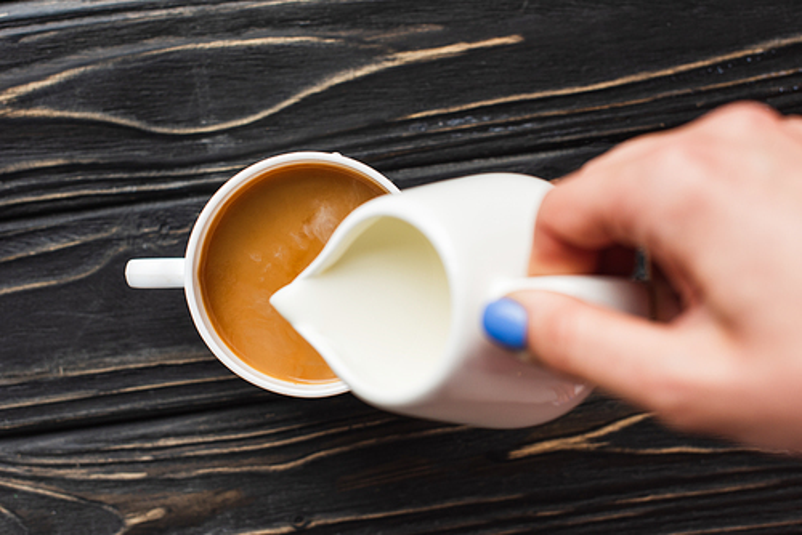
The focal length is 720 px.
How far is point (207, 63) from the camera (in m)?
0.303
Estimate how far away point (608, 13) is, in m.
0.302
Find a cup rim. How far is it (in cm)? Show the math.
Position in the image: (194, 263)
Edges: (239, 375), (281, 154)
Size in pixels = sqrt((281 - 239)^2 + (375 - 154)^2) = 225 px
Actual size: about 8.3 cm
Depth = focal length * actual size / size in pixels = 720 * 8.3 / 225 = 26.6 cm
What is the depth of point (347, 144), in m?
0.302
